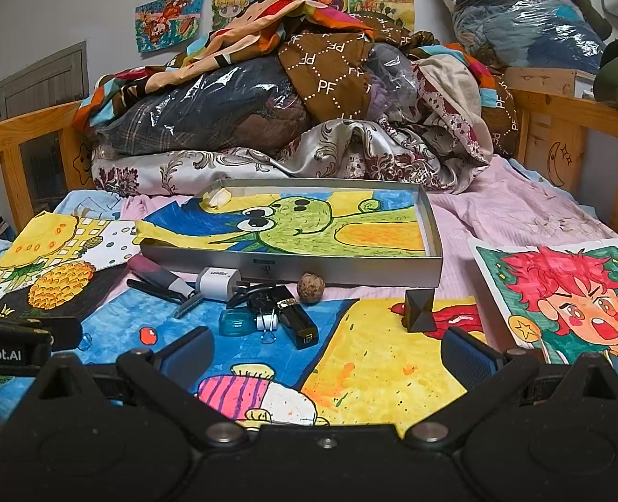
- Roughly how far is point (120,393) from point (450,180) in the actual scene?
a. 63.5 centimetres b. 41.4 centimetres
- a
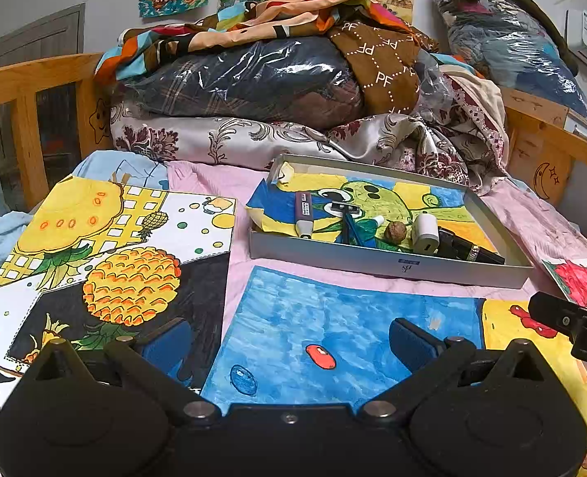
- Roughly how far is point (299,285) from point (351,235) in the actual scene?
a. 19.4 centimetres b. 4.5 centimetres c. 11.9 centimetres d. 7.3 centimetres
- c
